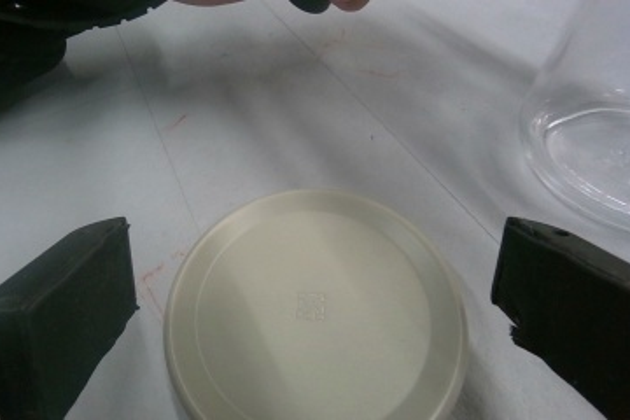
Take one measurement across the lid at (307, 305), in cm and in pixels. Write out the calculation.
Real size ≈ 7.9 cm
Edges: (168, 305), (461, 305)
Size in the image = 461 - 168 = 293 px
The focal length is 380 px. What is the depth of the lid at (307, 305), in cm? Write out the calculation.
Depth = focal length * real size / size in the image = 380 * 7.9 / 293 = 10.2 cm
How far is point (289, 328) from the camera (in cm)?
10.1
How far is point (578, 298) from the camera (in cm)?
6.8
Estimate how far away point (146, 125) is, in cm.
18.2
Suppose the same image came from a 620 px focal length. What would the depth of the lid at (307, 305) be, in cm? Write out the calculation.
Depth = focal length * real size / size in the image = 620 * 7.9 / 293 = 16.7 cm
